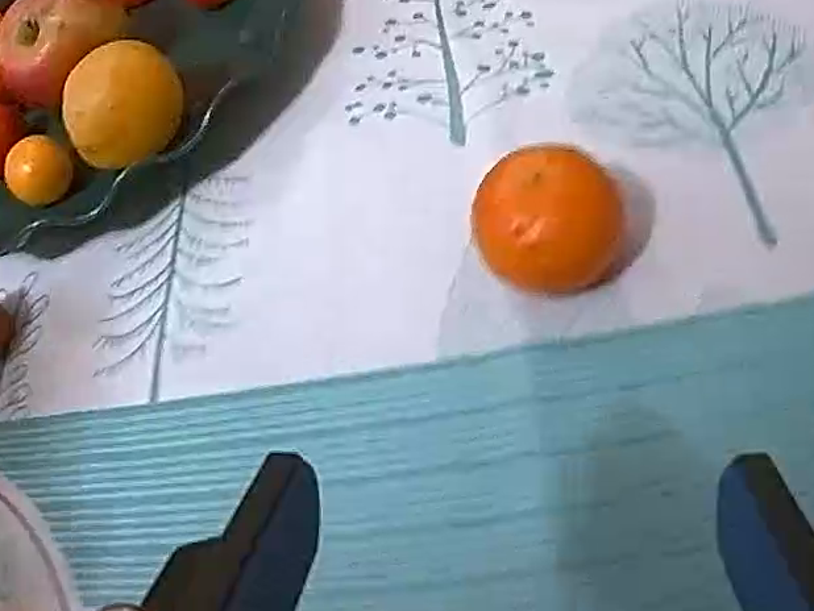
gripper opening for the orange seen at column 547, row 215 - 4.4 cm
distance from camera to the red apple seen at column 63, row 19 - 30.5 cm
more distant: the orange seen at column 547, row 215 or the dark green wavy plate seen at column 224, row 49 - the dark green wavy plate
